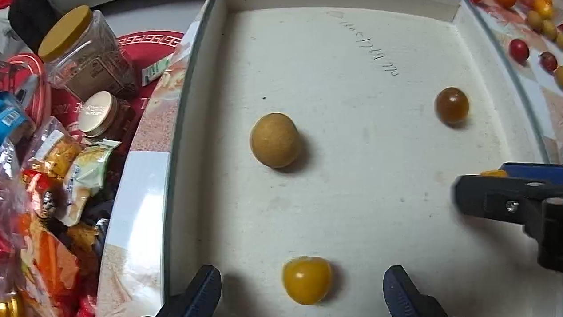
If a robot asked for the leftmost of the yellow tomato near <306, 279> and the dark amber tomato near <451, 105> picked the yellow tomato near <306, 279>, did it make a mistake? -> no
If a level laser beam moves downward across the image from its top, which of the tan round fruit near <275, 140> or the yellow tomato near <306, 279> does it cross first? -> the tan round fruit
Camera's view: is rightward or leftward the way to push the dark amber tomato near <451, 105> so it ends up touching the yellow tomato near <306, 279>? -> leftward
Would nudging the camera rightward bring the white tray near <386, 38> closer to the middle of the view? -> yes
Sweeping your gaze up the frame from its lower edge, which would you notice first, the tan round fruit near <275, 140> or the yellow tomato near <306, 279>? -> the yellow tomato
